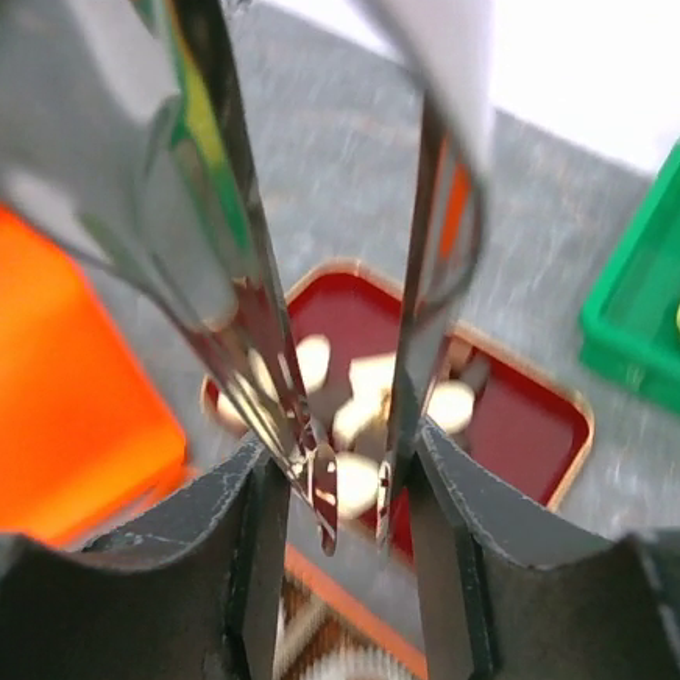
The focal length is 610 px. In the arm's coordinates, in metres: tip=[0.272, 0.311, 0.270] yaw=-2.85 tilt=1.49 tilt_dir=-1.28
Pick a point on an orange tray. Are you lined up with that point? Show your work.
Orange tray: at (13, 420)
Going straight down, the gripper lands at: (348, 611)
Gap right in the picture: about -0.239 m
Gap up in the picture: about 0.137 m
Picture right, in the arm's axes = (cos(yaw), sin(yaw)) = (cos(-2.85), sin(-2.85)) = (-0.958, -0.287)
Picture up, in the arm's axes = (-sin(yaw), cos(yaw)) = (0.287, -0.958)
Move = gap right * picture right + gap up * picture up = -0.239 * (-0.958, -0.287) + 0.137 * (0.287, -0.958) = (0.268, -0.063) m
Target = tip + move = (0.272, 0.311) + (0.268, -0.063) = (0.540, 0.248) m
Length of the move = sqrt(0.268^2 + (-0.063)^2) = 0.275 m
Lined up (within 0.02 m)? 0.275 >= 0.02, so no
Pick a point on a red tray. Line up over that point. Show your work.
Red tray: at (534, 428)
Going straight down, the gripper lands at: (348, 611)
Gap right in the picture: about 0.130 m
Gap up in the picture: about 0.129 m
Picture right, in the arm's axes = (cos(yaw), sin(yaw)) = (cos(-2.85), sin(-2.85)) = (-0.958, -0.287)
Picture up, in the arm's axes = (-sin(yaw), cos(yaw)) = (0.287, -0.958)
Move = gap right * picture right + gap up * picture up = 0.130 * (-0.958, -0.287) + 0.129 * (0.287, -0.958) = (-0.088, -0.161) m
Target = tip + move = (0.272, 0.311) + (-0.088, -0.161) = (0.184, 0.150) m
Length of the move = sqrt((-0.088)^2 + (-0.161)^2) = 0.183 m
Lined up already (within 0.02 m)? 0.183 >= 0.02, so no
